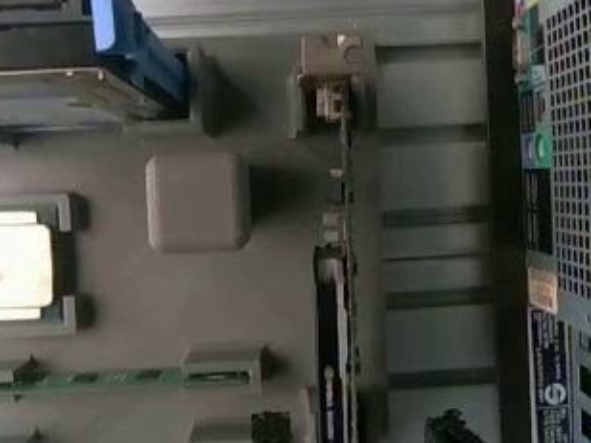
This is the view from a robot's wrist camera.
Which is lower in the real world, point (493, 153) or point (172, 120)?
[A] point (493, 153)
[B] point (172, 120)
A

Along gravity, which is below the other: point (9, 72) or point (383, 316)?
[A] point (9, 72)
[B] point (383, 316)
B

